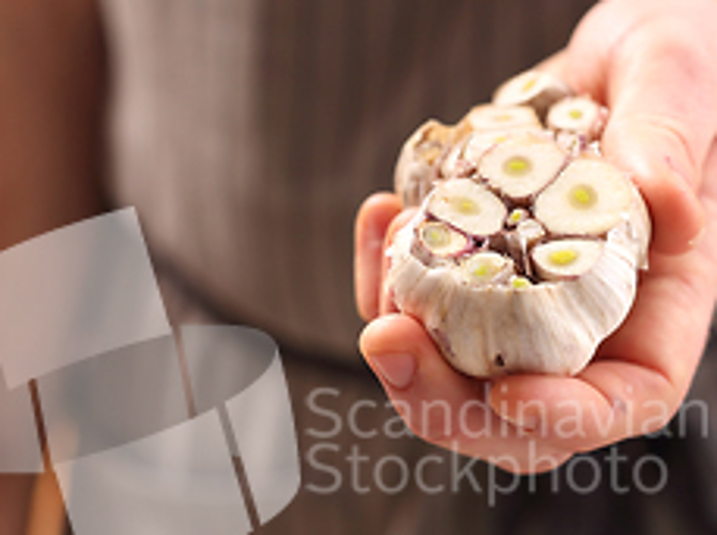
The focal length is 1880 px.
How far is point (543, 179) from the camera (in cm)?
42.3
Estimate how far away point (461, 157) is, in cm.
43.3
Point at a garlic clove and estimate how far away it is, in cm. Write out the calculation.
Position in the image: (590, 198)
Opposite edges: (536, 208), (637, 192)
Apparent size = sqrt((637 - 536)^2 + (208 - 192)^2) = 102 px
Physical size: about 2.3 cm
Distance = focal length * physical size / apparent size = 1880 * 2.3 / 102 = 42.4 cm
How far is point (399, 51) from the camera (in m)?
0.627
